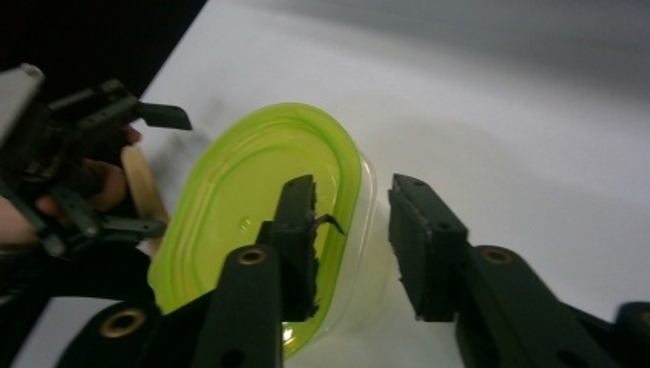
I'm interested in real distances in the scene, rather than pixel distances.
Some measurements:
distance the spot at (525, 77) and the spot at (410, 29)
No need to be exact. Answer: 3 in
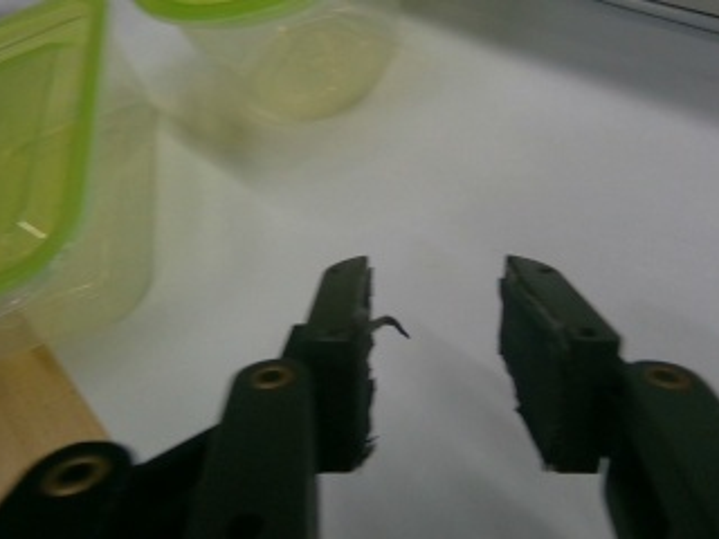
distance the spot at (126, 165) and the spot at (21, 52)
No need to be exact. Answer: 2 in
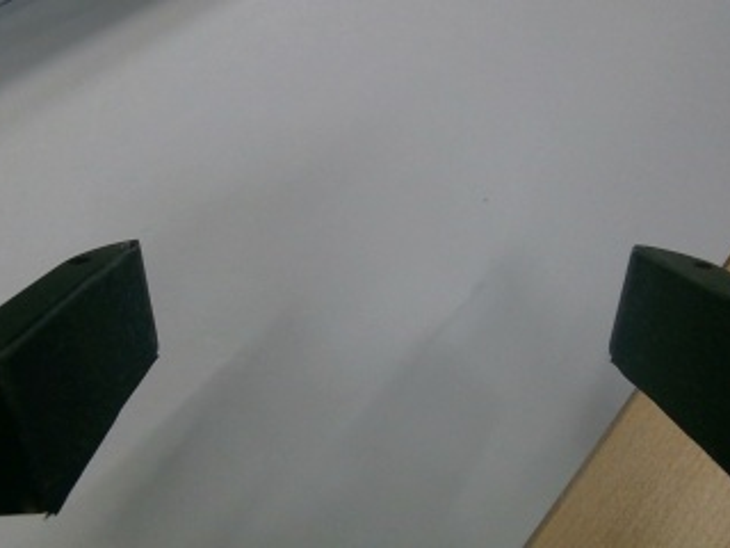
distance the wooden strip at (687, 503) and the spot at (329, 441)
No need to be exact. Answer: 3 in
